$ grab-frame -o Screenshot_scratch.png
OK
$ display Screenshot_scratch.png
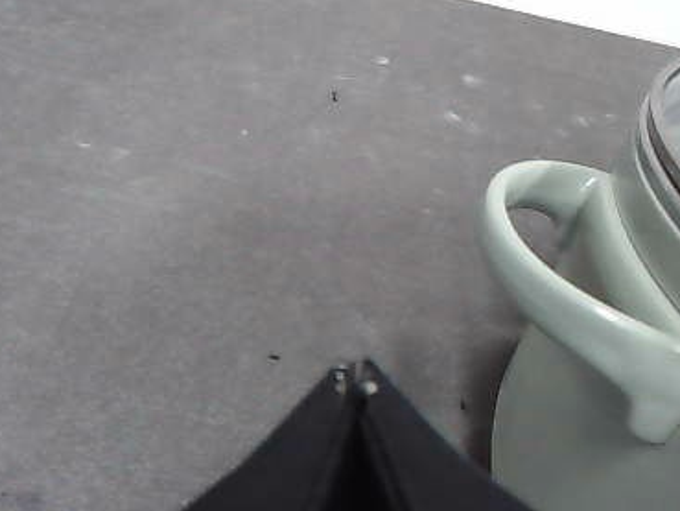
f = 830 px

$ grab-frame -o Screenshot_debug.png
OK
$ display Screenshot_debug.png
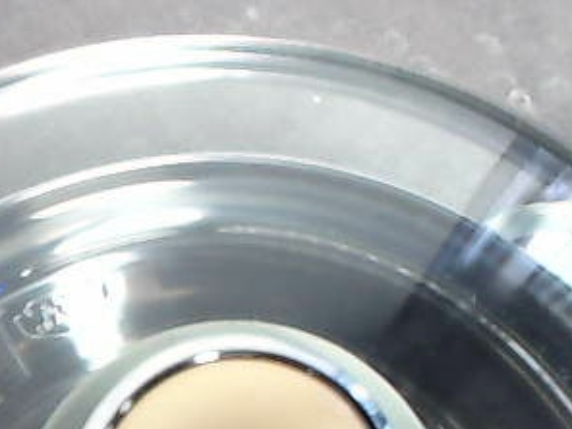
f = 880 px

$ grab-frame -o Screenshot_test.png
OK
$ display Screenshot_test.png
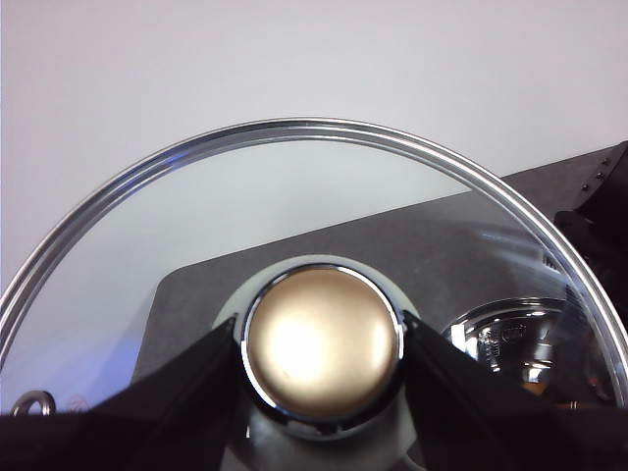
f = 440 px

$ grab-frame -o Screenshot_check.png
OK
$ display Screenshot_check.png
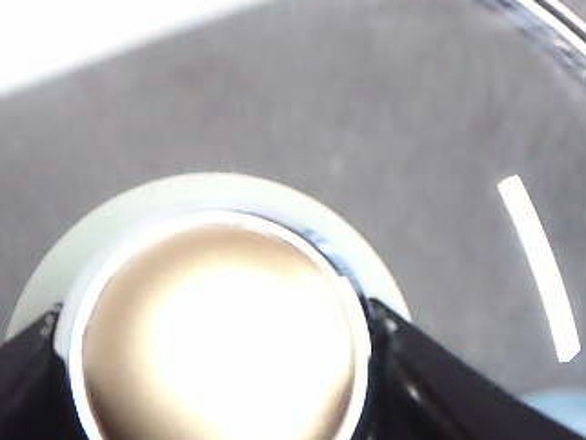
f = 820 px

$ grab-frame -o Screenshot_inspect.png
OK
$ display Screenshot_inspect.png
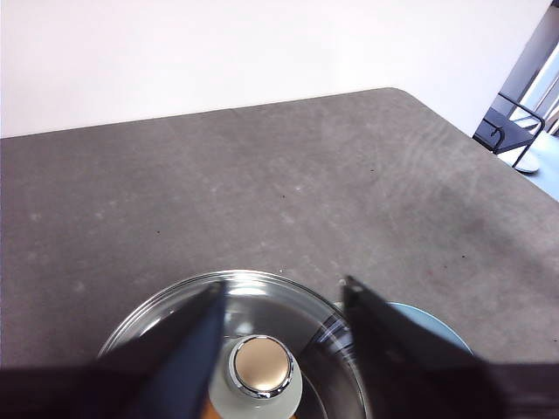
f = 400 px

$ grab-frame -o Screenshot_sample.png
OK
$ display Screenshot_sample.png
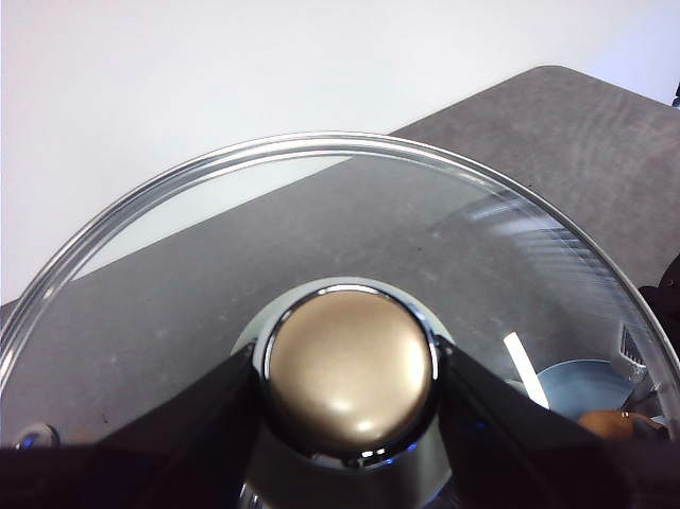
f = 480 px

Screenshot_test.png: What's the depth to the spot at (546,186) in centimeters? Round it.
Roughly 91 cm from the viewpoint.

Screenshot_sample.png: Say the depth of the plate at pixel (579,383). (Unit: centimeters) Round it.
About 53 cm.

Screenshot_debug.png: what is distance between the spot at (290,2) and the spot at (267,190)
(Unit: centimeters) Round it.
29 cm or so.

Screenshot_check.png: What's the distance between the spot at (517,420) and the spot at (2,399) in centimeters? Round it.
Roughly 6 cm.

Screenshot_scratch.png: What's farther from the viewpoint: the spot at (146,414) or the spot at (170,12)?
It would be the spot at (170,12).

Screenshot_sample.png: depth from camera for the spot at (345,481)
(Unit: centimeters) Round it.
The depth is 11 cm.

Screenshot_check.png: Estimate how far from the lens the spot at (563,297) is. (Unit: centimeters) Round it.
Estimated at 67 cm.

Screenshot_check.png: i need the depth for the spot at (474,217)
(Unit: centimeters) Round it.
73 cm or so.

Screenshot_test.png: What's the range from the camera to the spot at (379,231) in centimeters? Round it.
I'd estimate 88 cm.

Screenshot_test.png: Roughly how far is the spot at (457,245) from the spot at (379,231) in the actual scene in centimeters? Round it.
Best guess: 16 cm.

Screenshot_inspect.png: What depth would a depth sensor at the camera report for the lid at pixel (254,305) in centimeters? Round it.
The lid at pixel (254,305) sits about 40 cm away.

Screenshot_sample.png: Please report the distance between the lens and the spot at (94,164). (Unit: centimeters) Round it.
67 cm.

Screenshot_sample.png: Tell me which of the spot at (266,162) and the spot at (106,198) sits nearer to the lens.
I'd say the spot at (266,162).

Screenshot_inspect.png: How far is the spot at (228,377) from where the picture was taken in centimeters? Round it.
Around 27 cm.

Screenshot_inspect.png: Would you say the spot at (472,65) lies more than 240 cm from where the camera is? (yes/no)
no

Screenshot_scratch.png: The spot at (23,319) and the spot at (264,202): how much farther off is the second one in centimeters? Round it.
Looks like 10 cm.

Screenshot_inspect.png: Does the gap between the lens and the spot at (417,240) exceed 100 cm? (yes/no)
no

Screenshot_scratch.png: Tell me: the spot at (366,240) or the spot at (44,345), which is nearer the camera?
It's the spot at (44,345).

